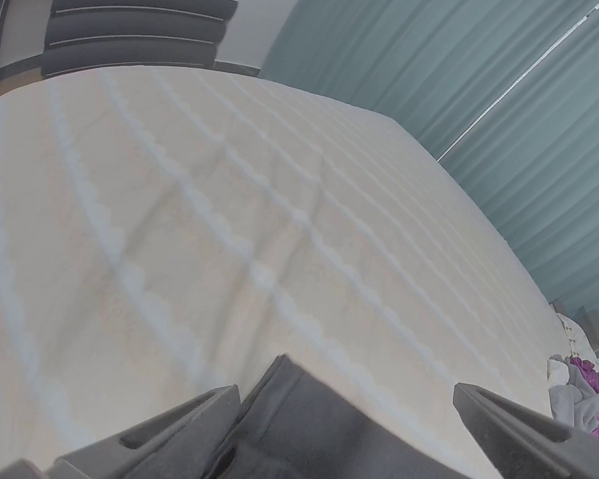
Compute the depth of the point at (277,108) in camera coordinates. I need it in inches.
16.8 in
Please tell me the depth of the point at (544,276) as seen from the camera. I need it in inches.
38.3 in
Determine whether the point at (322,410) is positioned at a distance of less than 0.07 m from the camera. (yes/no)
No
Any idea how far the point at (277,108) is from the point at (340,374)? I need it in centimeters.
44.9 cm
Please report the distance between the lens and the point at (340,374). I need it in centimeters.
15.1 cm
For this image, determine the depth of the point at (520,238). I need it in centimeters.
104.4 cm
